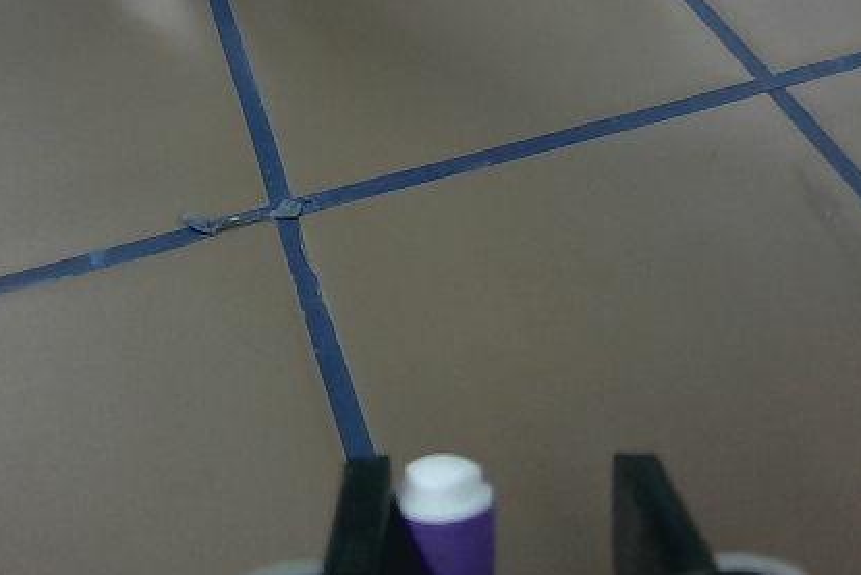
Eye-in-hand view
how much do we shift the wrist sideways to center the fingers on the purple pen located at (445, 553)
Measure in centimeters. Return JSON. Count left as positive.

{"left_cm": 1.0}

